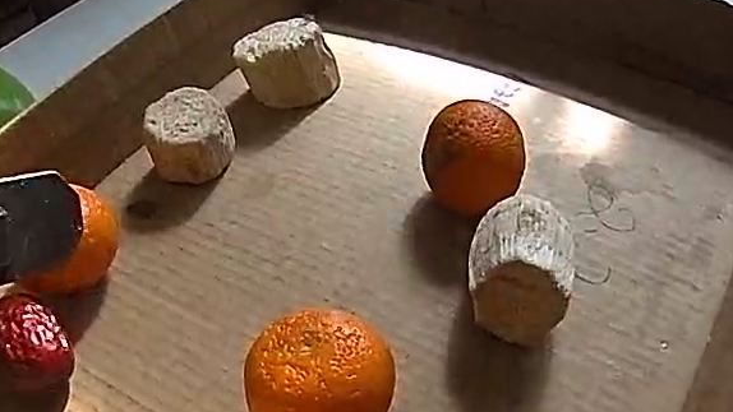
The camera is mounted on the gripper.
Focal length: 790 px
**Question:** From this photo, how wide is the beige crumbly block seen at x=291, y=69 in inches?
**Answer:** 1.2 inches

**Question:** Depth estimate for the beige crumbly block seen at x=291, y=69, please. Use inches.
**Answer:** 10.1 inches

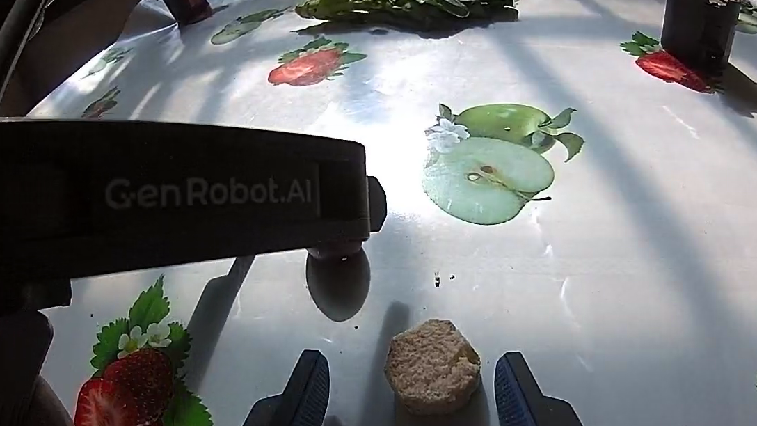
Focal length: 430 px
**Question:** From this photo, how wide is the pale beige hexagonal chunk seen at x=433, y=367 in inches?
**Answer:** 1.0 inches

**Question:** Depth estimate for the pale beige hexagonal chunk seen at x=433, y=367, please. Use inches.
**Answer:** 4.5 inches

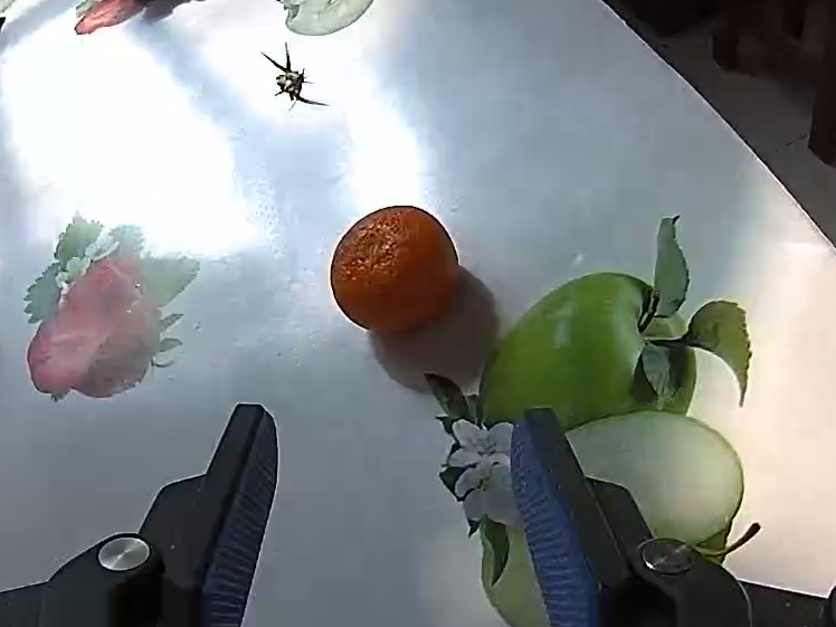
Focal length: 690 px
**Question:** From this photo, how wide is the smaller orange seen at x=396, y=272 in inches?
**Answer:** 1.3 inches

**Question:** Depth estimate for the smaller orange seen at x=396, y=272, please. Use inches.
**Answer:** 6.7 inches

